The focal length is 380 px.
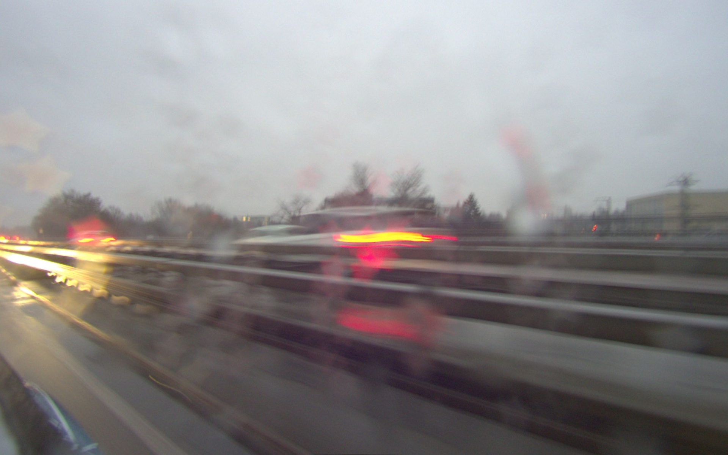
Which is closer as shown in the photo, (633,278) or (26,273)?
(633,278)

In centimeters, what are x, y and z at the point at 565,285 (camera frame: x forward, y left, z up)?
(357, -195, -54)

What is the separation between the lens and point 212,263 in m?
7.83

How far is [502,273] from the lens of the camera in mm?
4048

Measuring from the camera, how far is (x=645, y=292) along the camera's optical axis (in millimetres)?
3241

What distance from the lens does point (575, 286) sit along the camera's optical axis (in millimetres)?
3355

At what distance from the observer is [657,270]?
2.91m

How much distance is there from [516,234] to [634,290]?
3.44 feet

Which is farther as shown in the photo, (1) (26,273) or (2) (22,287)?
(1) (26,273)

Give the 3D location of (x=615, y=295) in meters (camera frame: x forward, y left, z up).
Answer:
(3.35, -2.28, -0.60)

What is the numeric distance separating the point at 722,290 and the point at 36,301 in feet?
35.8

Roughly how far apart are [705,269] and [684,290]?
1.56 ft

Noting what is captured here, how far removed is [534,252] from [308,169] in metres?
2.15

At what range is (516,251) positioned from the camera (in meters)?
3.52

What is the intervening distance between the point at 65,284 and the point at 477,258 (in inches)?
428

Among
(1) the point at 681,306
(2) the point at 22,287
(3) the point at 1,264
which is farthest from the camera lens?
(3) the point at 1,264

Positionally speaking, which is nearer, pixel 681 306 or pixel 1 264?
pixel 681 306

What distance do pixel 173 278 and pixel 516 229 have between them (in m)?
7.95

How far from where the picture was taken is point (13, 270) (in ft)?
46.6

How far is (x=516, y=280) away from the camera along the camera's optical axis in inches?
156

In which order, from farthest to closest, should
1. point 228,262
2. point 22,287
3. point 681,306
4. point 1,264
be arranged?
point 1,264 > point 22,287 > point 228,262 > point 681,306

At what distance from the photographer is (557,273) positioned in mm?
3495

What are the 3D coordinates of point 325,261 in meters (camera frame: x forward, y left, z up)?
(8.25, 0.72, -0.74)
